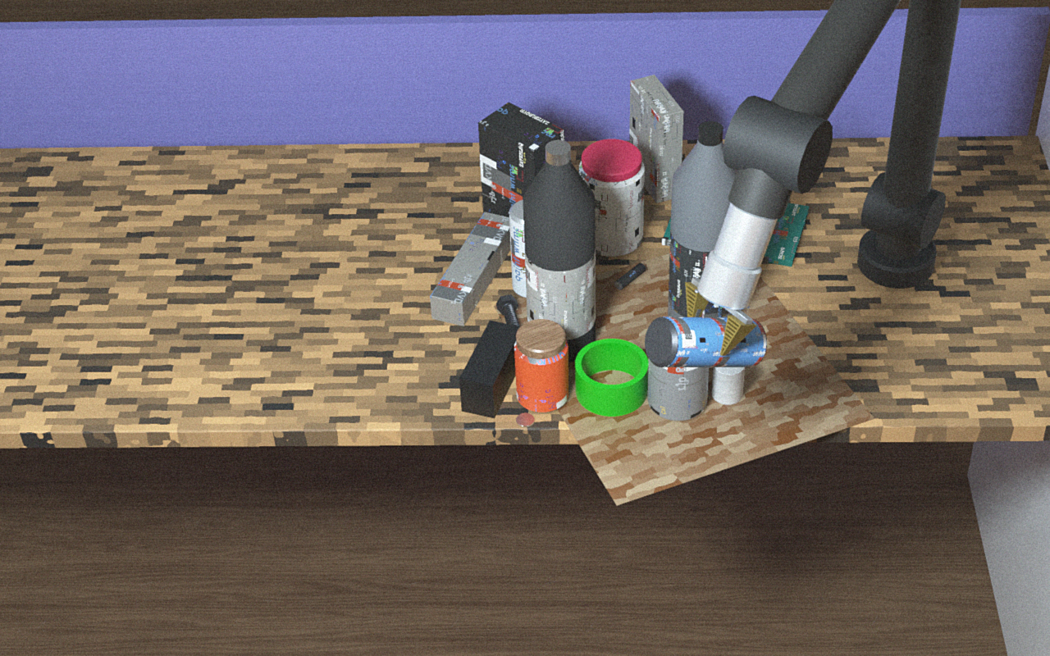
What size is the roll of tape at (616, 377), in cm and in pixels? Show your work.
Real size ≈ 8.9 cm
Endpoints: (575, 377), (647, 377)
Apparent size = 647 - 575 = 72 px
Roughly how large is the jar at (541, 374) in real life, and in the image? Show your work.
Real size ≈ 11.6 cm
Endpoints: (539, 319), (543, 411)
Apparent size = sqrt((543 - 539)^2 + (411 - 319)^2) = 92 px
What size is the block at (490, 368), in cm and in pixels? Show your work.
Real size ≈ 12.8 cm
Endpoints: (469, 413), (513, 324)
Apparent size = sqrt((513 - 469)^2 + (413 - 324)^2) = 99 px
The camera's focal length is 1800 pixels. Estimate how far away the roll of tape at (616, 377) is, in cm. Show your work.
Depth = focal length * real size / apparent size = 1800 * 8.9 / 72 = 222.5 cm
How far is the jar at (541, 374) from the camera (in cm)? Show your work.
Depth = focal length * real size / apparent size = 1800 * 11.6 / 92 = 227.0 cm
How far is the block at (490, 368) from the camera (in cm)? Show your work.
Depth = focal length * real size / apparent size = 1800 * 12.8 / 99 = 232.7 cm
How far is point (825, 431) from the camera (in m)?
2.21
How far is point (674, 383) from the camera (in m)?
2.18
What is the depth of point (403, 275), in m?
2.45
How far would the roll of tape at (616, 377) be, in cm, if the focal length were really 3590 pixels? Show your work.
Depth = focal length * real size / apparent size = 3590 * 8.9 / 72 = 443.8 cm
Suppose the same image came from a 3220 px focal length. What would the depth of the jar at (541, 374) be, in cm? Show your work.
Depth = focal length * real size / apparent size = 3220 * 11.6 / 92 = 406.0 cm
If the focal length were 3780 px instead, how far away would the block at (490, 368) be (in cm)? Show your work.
Depth = focal length * real size / apparent size = 3780 * 12.8 / 99 = 488.7 cm
